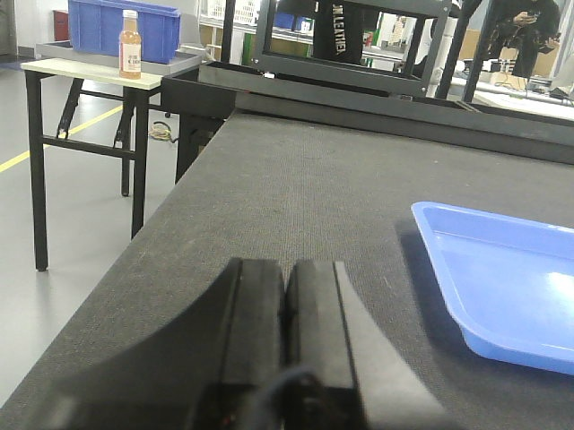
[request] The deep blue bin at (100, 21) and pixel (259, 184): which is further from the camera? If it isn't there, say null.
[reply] The deep blue bin at (100, 21).
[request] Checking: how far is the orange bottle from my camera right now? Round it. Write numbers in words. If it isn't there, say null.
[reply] One hundred twenty-one centimetres.
